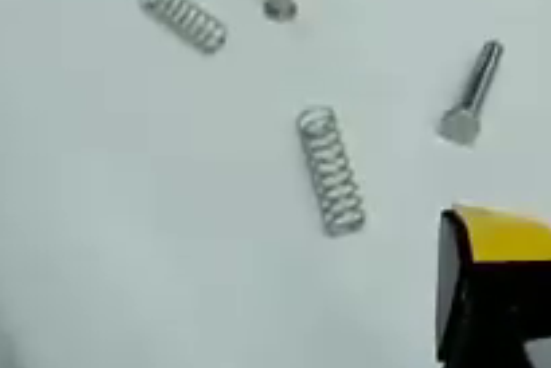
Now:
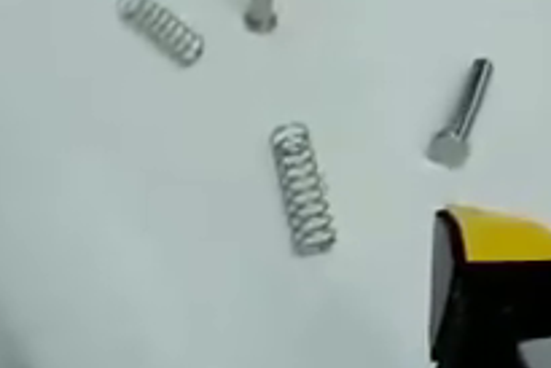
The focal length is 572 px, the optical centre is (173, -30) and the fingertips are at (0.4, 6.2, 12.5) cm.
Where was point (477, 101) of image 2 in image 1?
[487, 78]
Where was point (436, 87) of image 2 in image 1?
[448, 69]
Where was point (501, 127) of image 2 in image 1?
[511, 112]
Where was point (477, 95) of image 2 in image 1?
[487, 73]
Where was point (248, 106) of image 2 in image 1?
[269, 93]
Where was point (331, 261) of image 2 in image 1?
[355, 245]
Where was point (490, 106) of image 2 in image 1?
[500, 82]
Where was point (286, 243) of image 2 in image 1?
[314, 223]
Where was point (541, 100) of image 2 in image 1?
[548, 88]
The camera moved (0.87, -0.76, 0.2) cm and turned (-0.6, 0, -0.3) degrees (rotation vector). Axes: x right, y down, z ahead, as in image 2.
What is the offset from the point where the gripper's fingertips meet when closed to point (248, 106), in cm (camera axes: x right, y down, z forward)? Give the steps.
Match in image 1: (269, 93)
Lens distortion: small
With the camera's turn undone = (269, 93) rotated by (0.6, 0, 0.3) degrees = (268, 87)
Shift in x = 268 - 248 = 20 px
Pixels from centre = 268 - 173 = 95 px
Depth = (focal length * move right - pixels from centre * move ahead) / shift = (572 * 0.87 - 95 * 0.2) / 20 = (497.64 - 19) / 20 = 478.64 / 20 = 23.9 cm
Right of the camera = (x - centre x) * depth / focal length = (248 - 173) * 23.9 / 572 = 3.1 cm
Down from the camera = (y - centre y) * depth / focal length = (106 - (-30)) * 23.9 / 572 = 5.7 cm
From the fingertips = (right, down, depth) - fingertips = (3.1, 5.7, 23.9) - (0.4, 6.2, 12.5) = (2.7, -0.5, 11.4) cm
Would the fingertips close on that exact spot? no
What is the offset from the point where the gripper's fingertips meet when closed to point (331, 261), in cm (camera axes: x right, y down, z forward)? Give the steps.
Match in image 1: (355, 245)
Lens distortion: too large to triangulate
Estimated depth ≈ 17.5 cm
Right of the camera ≈ 5.5 cm
Down from the camera ≈ 10.2 cm
From the fingertips = (right, down, depth) - fingertips = (5.5, 10.2, 17.5) - (0.4, 6.2, 12.5) = (5.1, 4.0, 5.0) cm
Would the fingertips close on that exact spot? no
